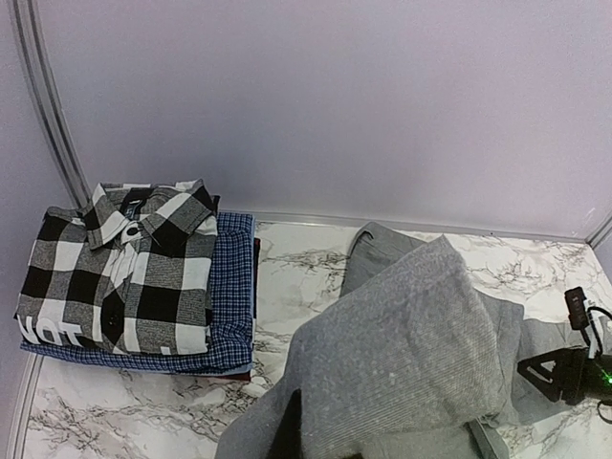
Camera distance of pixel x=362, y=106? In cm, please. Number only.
40.6
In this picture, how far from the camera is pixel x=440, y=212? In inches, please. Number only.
22.2
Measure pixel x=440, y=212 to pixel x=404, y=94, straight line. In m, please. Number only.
0.253
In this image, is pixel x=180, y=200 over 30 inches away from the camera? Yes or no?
no
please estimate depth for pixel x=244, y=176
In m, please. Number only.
0.491
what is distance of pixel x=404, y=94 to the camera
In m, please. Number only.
0.391
